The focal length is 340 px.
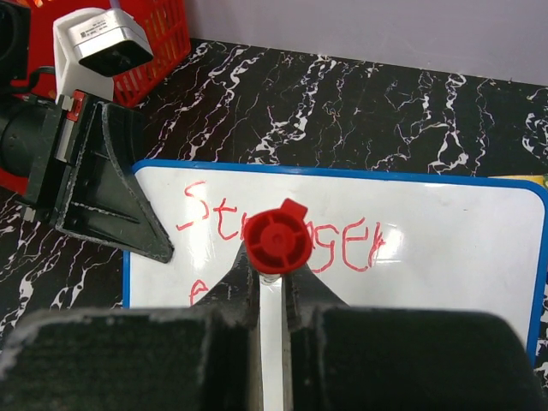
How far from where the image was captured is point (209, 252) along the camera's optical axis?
9.95 inches

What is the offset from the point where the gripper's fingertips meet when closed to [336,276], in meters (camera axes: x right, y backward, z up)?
(0.044, -0.090, -0.029)

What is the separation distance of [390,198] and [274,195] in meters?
0.080

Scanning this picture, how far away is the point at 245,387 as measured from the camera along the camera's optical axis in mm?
68

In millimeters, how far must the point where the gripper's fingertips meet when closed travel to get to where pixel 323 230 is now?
95

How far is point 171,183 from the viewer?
0.828 ft

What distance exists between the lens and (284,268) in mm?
80

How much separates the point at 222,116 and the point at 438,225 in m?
0.382

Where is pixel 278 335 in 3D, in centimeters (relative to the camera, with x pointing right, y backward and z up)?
(0.1, -24.8, -9.3)

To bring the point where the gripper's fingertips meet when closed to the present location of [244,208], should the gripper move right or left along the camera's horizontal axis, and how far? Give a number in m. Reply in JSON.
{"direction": "left", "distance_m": 0.022}

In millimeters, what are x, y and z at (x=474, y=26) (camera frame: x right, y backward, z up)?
(278, -467, 258)

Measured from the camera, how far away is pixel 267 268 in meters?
0.080

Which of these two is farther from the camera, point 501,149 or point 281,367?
point 501,149

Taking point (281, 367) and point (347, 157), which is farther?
point (347, 157)

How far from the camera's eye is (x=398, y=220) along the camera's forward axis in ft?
0.752

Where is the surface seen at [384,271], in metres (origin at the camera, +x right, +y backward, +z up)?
(0.075, -0.234, -0.043)

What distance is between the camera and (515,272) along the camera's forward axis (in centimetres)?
22.0

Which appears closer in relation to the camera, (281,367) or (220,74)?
(281,367)

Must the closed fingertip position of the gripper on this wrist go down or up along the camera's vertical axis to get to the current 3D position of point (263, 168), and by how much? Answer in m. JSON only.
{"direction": "up", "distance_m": 0.049}

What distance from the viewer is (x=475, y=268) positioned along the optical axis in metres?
0.224

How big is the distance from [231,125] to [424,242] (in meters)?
0.355

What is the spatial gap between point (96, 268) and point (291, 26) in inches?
19.01

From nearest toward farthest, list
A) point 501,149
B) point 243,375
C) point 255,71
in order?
1. point 243,375
2. point 501,149
3. point 255,71

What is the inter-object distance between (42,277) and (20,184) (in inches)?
5.10

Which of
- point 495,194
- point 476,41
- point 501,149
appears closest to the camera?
point 495,194

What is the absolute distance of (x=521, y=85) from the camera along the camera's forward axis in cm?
49.9

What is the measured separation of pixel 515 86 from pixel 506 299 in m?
0.423
